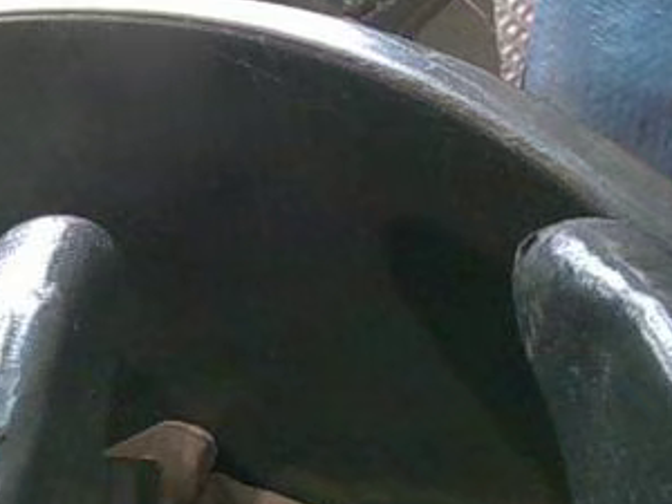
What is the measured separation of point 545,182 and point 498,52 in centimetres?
29.0

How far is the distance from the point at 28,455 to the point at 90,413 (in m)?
0.01

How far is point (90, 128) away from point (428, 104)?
0.09 m

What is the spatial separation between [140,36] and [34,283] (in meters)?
0.11

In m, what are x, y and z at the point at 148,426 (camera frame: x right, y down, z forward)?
(-0.052, 0.048, 0.254)

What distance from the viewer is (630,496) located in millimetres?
81

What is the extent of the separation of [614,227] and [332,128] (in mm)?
77

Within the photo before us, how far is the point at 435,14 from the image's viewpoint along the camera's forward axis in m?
0.41

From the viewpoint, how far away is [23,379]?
66mm

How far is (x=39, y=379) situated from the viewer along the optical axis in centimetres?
6.7

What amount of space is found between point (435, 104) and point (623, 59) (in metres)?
0.16

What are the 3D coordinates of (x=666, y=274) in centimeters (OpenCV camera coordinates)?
(2.9, 0.2, 8.4)

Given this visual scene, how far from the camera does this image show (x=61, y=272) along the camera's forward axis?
8.0 cm

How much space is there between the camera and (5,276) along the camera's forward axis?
0.08 meters

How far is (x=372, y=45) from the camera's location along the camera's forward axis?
15.5 cm

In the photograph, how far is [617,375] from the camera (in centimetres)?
8.2

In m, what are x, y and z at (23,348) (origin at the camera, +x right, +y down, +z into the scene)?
(-0.024, 0.007, 0.068)

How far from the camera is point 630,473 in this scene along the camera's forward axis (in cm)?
8.1
